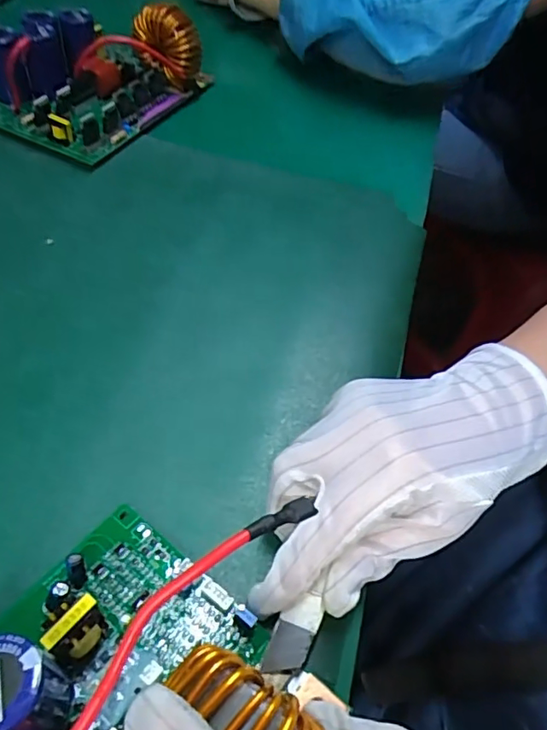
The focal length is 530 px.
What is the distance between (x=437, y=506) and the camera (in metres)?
0.225

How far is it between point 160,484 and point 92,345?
4.25 inches

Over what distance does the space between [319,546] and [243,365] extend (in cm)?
13.5

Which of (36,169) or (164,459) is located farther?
(36,169)

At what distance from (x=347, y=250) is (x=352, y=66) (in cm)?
26.6

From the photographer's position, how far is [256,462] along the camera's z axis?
28.8 cm

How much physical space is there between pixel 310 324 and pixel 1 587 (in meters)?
0.230

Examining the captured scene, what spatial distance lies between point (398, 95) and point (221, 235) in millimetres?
284

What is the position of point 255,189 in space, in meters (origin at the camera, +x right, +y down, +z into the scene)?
(-0.014, -0.140, 0.429)

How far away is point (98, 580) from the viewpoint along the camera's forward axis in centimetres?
23.8

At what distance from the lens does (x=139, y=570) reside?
0.242 meters

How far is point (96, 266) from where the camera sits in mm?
371

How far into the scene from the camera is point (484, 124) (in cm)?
76.6

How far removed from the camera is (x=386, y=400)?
24.6cm

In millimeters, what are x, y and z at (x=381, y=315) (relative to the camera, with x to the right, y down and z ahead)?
(74, -34, 369)

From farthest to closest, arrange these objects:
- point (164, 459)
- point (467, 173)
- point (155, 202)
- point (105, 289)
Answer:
1. point (467, 173)
2. point (155, 202)
3. point (105, 289)
4. point (164, 459)

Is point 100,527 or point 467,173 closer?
point 100,527

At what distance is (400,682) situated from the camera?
35.7 centimetres

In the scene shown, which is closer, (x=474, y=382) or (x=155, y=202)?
(x=474, y=382)

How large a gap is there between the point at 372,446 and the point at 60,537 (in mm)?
154

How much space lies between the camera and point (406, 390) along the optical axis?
25.7 cm

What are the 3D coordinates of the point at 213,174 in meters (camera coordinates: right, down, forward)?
(-0.049, -0.156, 0.440)

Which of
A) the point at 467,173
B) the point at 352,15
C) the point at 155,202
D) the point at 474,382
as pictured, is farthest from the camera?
the point at 467,173
